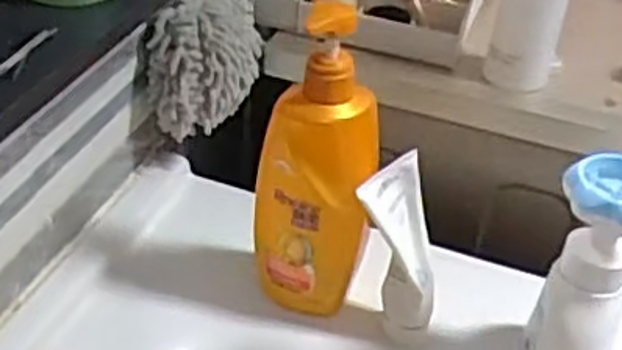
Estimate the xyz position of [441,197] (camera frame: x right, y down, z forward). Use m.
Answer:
(0.130, 0.023, 0.937)

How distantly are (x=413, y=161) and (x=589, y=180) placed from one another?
0.131 m

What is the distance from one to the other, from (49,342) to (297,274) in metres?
0.205

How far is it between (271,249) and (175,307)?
0.098 meters

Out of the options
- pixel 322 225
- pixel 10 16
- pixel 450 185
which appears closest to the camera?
pixel 10 16

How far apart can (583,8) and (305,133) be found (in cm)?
48.4

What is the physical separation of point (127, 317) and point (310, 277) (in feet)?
0.511

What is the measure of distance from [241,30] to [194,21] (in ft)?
0.188

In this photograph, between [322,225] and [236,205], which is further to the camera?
[236,205]

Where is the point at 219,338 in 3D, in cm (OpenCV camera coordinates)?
(-7.5, 13.4, 74.9)

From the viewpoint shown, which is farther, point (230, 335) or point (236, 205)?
point (236, 205)

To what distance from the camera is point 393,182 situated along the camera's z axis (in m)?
0.711

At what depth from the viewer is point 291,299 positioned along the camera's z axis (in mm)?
773

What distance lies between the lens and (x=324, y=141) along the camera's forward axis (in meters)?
0.675

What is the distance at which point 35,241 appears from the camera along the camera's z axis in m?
0.719

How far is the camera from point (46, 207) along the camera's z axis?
72.1 cm

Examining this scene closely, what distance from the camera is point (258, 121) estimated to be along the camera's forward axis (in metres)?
1.211

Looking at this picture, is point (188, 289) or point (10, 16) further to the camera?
point (188, 289)

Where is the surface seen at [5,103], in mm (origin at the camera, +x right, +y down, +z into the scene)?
(-160, -37, 471)

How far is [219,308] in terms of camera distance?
80.5 cm

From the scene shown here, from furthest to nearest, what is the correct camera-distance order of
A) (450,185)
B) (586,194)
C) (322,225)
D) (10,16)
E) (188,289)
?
1. (450,185)
2. (188,289)
3. (322,225)
4. (586,194)
5. (10,16)

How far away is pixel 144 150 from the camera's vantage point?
2.841 feet

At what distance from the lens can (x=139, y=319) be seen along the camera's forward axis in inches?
29.76
